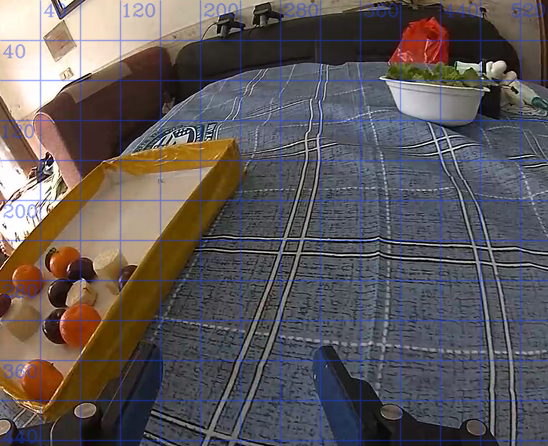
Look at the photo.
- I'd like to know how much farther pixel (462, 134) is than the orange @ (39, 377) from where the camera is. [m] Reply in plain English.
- Around 0.172 meters, I think.
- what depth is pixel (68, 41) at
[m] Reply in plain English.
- I'd estimate 1.724 meters.
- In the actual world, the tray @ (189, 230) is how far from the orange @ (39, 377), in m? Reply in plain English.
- Roughly 0.167 meters.
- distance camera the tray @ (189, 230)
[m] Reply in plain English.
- I'd say 0.249 meters.
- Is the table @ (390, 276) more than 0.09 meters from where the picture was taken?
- yes
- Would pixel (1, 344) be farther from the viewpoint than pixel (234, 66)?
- no
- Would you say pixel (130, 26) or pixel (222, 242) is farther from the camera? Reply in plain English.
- I think pixel (130, 26).
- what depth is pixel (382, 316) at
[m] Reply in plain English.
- Maybe 0.175 meters.
